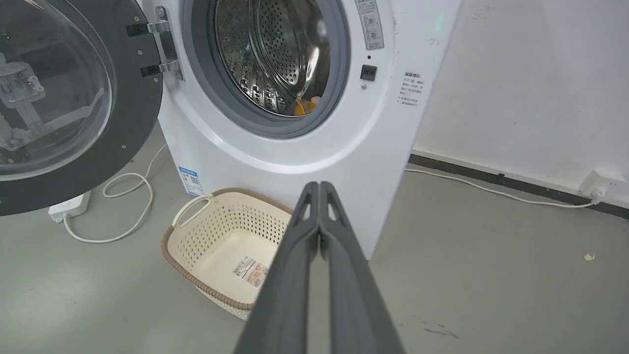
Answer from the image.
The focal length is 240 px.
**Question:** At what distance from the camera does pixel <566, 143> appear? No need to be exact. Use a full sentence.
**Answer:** The z-distance from the camera to pixel <566, 143> is 75 cm.

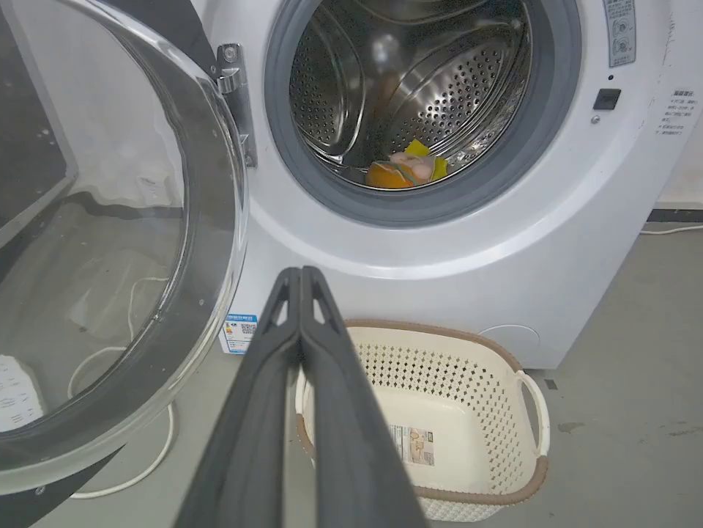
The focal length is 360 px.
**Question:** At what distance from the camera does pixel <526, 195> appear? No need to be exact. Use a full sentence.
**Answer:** The z-distance from the camera to pixel <526, 195> is 48 cm.

